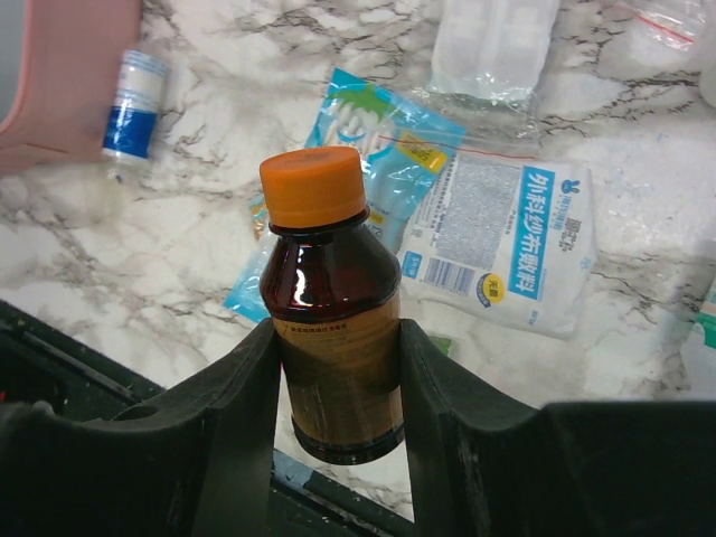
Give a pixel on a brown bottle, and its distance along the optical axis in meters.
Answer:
(337, 335), 0.122 meters

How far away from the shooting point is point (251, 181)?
0.329 metres

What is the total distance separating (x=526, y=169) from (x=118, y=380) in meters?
0.377

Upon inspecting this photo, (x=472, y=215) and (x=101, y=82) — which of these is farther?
(x=101, y=82)

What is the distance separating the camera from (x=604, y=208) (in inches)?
9.83

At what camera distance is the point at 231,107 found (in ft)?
1.091

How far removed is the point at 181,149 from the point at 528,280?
0.913ft

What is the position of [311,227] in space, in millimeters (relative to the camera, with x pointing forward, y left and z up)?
(117, 13, 11)

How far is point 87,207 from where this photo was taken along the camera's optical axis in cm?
38.8

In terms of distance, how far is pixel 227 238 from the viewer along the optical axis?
0.339 m

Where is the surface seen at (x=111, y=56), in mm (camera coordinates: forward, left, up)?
(330, 190, 163)

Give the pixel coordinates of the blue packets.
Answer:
(492, 235)

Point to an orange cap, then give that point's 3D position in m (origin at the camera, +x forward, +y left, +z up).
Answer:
(313, 185), at (0.112, 0.012, 0.022)

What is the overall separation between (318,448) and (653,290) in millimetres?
209

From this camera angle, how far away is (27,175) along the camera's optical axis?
0.414 m

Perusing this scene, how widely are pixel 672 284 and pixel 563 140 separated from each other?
10.1 centimetres

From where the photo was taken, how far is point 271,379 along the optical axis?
0.092 m

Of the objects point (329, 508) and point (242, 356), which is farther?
point (329, 508)

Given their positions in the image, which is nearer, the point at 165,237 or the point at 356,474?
the point at 356,474

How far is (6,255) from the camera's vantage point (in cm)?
43.0
